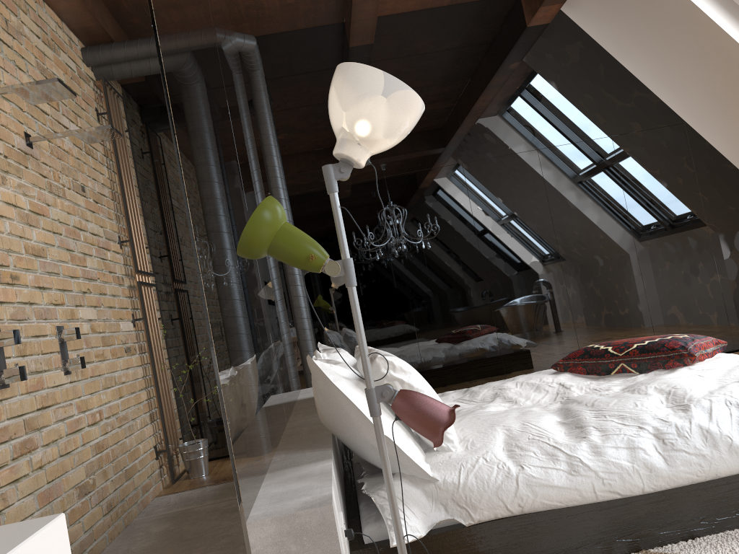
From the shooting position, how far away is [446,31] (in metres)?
5.46

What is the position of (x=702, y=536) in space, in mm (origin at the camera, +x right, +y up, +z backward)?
(1078, -840, -2072)

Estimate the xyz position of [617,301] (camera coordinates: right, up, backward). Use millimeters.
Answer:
(2091, -204, -5399)

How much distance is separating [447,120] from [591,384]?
3.01 m

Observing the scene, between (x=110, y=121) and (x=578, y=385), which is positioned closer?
(x=578, y=385)

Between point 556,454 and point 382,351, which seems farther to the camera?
point 382,351

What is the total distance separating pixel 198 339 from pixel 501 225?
2.68m

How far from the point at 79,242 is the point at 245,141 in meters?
1.14

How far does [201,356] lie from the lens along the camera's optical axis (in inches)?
203

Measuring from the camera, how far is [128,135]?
488cm

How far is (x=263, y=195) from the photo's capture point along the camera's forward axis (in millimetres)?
4186

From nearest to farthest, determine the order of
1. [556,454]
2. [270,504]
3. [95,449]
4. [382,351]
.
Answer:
[270,504] → [556,454] → [382,351] → [95,449]

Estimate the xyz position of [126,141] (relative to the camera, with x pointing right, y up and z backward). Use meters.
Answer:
(-1.82, 1.02, -4.81)

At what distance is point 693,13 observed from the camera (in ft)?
14.8

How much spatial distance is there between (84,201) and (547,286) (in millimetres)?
3591

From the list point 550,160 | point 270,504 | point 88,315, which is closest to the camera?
point 270,504

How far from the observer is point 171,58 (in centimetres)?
170

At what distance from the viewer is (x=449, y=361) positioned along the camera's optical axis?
528cm

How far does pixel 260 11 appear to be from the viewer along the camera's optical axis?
496 cm

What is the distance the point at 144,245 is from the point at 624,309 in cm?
391

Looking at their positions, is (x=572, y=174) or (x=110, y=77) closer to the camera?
(x=110, y=77)

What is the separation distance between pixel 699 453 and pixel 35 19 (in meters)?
3.96

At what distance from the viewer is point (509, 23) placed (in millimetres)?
5498
